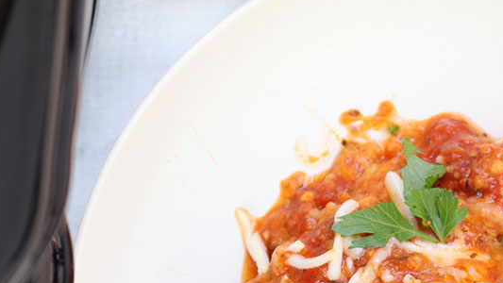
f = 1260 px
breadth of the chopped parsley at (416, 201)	3.1 centimetres
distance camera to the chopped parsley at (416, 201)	37.7 centimetres
